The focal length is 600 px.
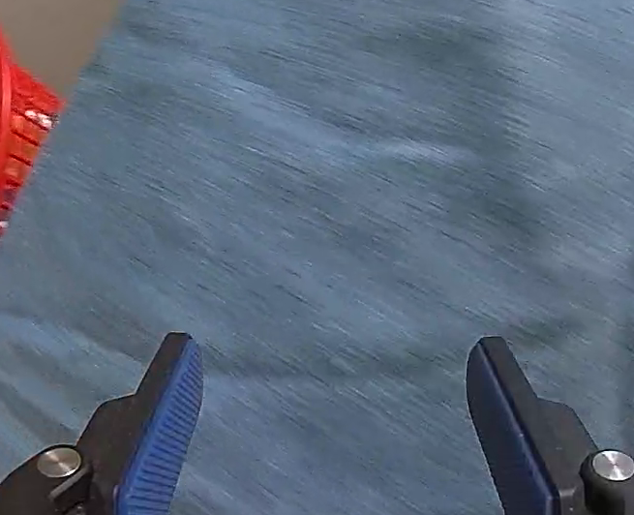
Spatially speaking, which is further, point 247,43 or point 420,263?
point 247,43

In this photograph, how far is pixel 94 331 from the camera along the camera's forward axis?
0.210 metres

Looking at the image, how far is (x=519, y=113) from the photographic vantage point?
6.54 inches

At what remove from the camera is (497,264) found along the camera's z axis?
164 mm

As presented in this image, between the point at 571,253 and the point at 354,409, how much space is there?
7.7 cm

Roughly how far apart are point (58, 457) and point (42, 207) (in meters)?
0.175

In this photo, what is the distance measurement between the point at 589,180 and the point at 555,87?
0.031m

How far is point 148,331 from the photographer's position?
7.92 inches

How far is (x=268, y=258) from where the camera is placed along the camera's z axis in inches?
7.43

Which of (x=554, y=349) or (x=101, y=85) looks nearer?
(x=554, y=349)

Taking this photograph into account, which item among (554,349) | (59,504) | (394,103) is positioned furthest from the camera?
(394,103)

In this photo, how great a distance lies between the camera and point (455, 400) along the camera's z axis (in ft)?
0.536

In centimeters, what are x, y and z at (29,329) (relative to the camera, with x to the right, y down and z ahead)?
(-11.7, 3.2, 22.2)

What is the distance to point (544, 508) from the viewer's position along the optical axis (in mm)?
74

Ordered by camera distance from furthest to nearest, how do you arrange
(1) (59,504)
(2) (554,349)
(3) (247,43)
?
(3) (247,43) > (2) (554,349) > (1) (59,504)

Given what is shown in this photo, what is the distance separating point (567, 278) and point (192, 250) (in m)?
0.120

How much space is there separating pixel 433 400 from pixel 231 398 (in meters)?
0.064

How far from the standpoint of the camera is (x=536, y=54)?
166 millimetres

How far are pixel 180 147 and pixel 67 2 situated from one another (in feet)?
2.585

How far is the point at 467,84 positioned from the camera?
173mm

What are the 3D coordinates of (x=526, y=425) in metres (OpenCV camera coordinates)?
(0.034, 0.028, 0.092)

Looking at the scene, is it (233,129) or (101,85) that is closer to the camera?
(233,129)

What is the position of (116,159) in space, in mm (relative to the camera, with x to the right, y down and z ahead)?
(-77, -36, 216)
